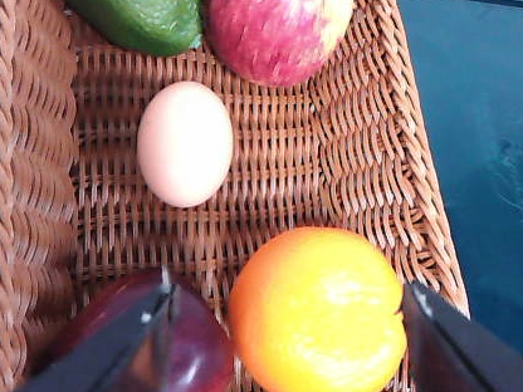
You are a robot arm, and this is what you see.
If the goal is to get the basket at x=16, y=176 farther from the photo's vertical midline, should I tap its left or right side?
right

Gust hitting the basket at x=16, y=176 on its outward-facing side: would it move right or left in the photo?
right

